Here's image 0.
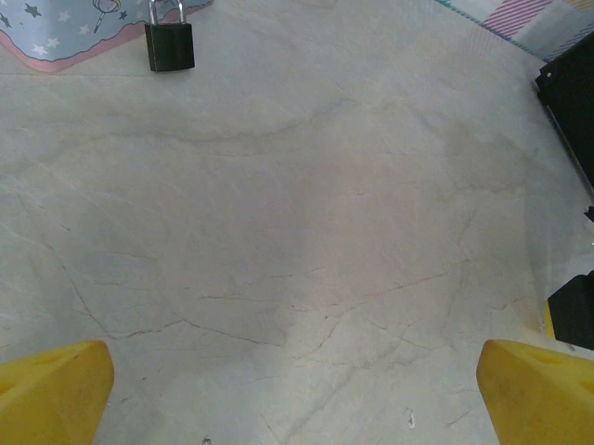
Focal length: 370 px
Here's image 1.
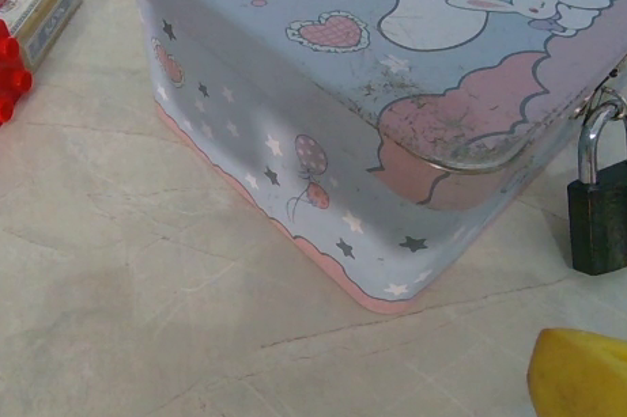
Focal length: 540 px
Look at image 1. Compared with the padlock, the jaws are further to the left in the image.
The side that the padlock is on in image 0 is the left.
